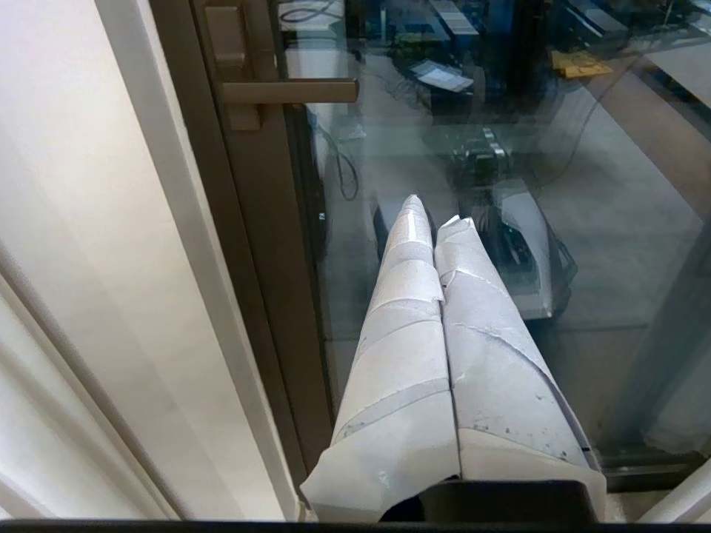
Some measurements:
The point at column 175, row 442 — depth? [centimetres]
Close to 65.5 centimetres.

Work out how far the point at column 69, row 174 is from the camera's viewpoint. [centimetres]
The depth is 38.7 centimetres.

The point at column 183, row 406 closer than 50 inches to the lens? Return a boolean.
true

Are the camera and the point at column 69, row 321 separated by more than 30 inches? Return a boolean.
false

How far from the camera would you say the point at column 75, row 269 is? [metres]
Roughly 0.447 metres.

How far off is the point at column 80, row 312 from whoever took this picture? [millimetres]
Around 480 millimetres.

